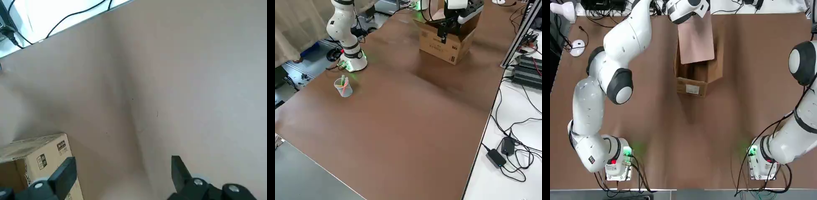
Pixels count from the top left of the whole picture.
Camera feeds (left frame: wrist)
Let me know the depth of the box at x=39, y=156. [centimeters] 44.4
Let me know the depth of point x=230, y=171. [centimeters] 53.9
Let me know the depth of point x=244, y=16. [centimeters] 48.4
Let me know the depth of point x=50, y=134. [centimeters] 60.5
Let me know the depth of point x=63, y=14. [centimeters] 55.4
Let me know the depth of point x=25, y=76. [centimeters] 59.1
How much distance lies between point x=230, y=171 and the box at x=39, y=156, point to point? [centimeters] 59.9
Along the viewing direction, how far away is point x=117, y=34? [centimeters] 53.6
